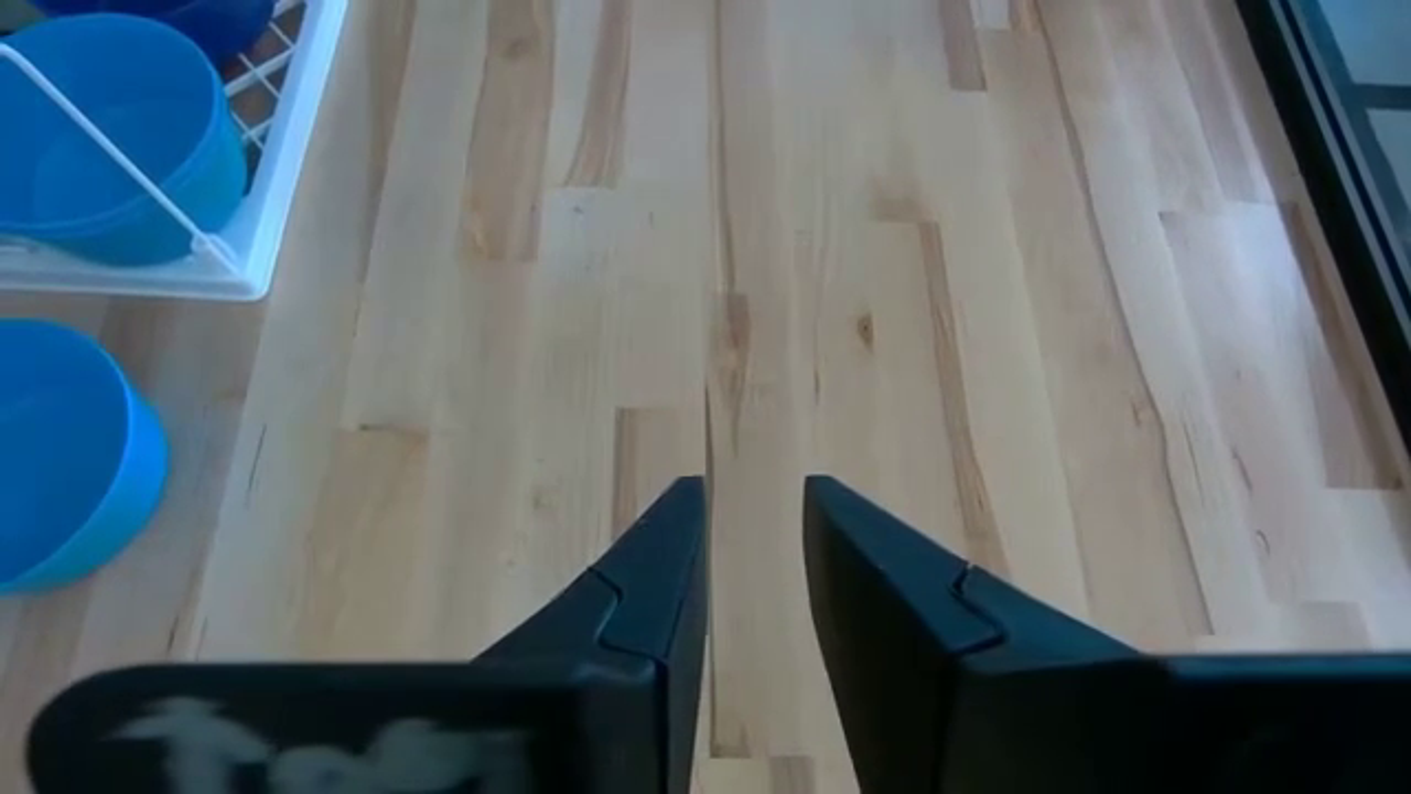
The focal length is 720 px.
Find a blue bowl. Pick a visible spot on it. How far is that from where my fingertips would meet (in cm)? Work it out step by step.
Where the fingertips would meet: at (772, 516), depth ≈ 10.9 cm
Blue bowl: at (80, 428), depth ≈ 31.9 cm
Ahead = object depth - fingertip depth = 31.9 - 10.9 = 21.0 cm
Right of the fingertips ≈ -29.0 cm
Down from the fingertips ≈ -0.3 cm
Straight-line distance = √(ahead² + right² + down²) = √(21.0² + (-29.0)² + (-0.3)²) = 35.8 cm
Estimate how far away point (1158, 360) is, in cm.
37.4
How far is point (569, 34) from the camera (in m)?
0.434
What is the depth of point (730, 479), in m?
0.339
